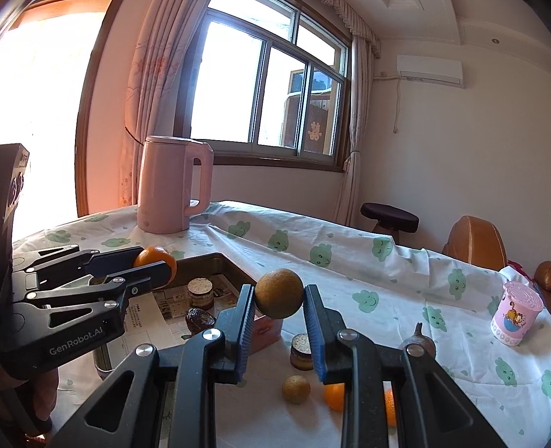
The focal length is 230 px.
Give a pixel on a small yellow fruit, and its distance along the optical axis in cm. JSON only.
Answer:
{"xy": [296, 388], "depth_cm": 15.4}

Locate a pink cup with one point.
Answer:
(516, 318)

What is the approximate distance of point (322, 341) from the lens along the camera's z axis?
7.3 centimetres

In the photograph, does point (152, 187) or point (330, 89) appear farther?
point (330, 89)

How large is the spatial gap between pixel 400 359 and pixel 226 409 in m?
0.16

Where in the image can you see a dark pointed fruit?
[418,340]

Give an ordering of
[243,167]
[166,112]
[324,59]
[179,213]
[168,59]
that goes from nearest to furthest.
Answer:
1. [179,213]
2. [168,59]
3. [166,112]
4. [243,167]
5. [324,59]

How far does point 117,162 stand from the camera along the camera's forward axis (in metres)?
0.88

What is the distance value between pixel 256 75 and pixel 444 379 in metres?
1.78

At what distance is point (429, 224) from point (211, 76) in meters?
2.39

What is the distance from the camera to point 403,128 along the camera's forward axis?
2.05 m

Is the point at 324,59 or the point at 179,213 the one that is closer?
the point at 179,213

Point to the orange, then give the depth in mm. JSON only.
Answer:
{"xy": [153, 257], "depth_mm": 158}

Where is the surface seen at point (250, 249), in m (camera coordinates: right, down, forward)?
(-0.048, 0.051, 0.440)

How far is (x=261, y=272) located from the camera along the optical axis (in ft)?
1.19

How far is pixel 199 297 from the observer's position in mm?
252

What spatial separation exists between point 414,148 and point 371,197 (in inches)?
30.37

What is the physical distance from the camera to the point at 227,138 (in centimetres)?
143.7

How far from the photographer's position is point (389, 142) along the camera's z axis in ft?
7.22

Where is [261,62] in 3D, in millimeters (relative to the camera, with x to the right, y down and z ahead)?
(-105, -1194, 1358)

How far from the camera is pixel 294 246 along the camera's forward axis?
0.45 metres

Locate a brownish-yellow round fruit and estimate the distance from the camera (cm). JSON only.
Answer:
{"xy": [279, 293], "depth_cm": 10.7}
